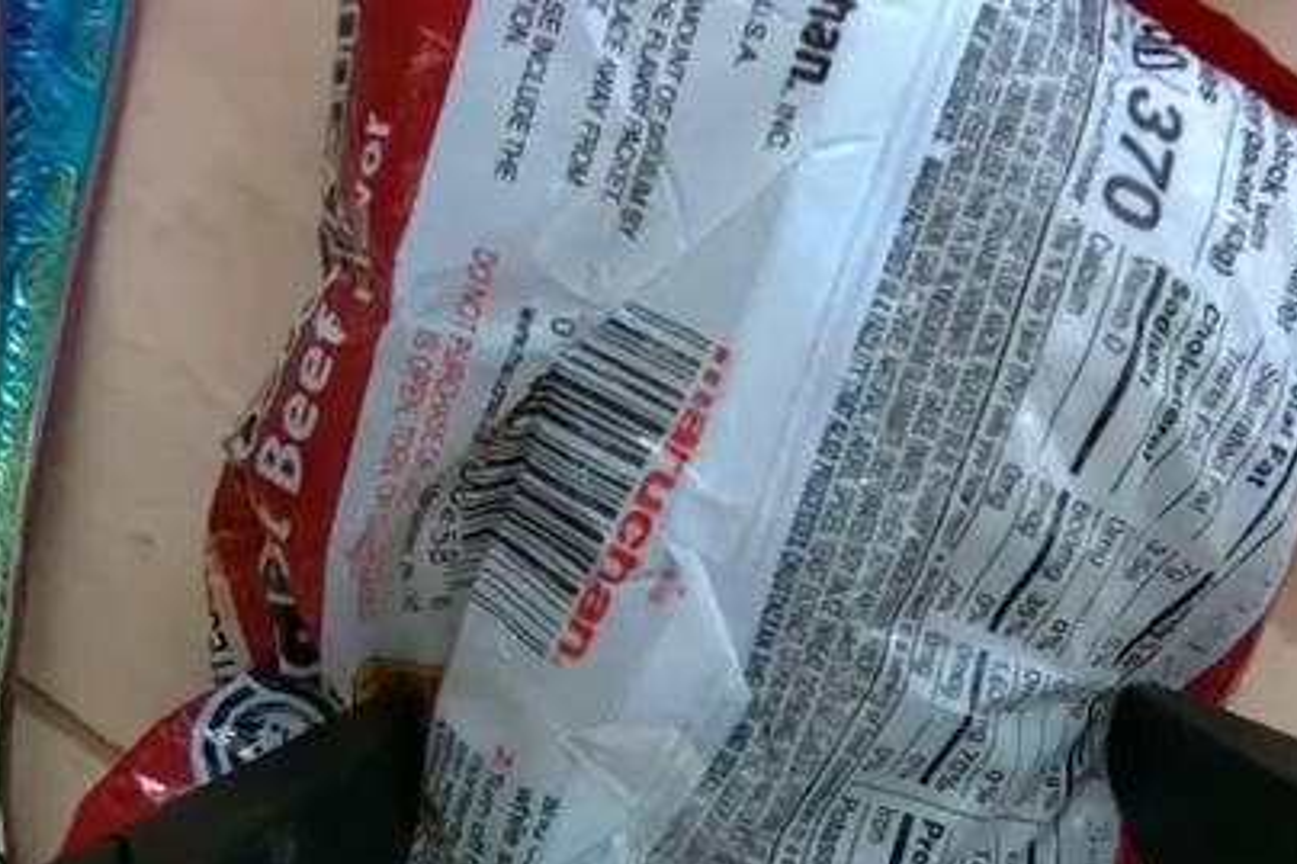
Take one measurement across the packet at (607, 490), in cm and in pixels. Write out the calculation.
Actual size ≈ 9.9 cm
Endpoints: (262, 396), (1240, 665)
Size in the image = √((1240 − 262)² + (665 − 396)²) = 1014 px
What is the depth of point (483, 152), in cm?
8.3
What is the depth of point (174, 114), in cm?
11.7
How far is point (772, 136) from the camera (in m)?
0.082
